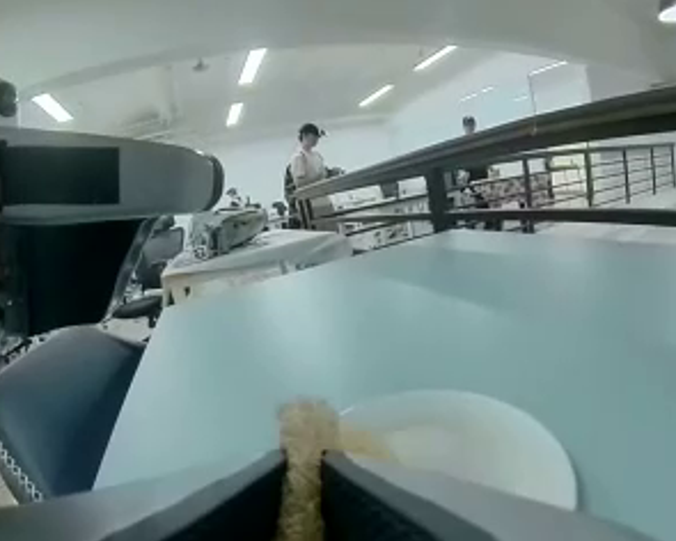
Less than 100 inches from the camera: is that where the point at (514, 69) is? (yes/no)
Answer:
No
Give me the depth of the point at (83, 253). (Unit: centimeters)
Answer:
13.4 centimeters
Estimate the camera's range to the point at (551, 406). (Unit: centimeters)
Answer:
21.6 centimeters
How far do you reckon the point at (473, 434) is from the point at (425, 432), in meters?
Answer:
0.031 meters
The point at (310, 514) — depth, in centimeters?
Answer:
9.3 centimeters
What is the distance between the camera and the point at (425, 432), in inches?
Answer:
8.4 inches
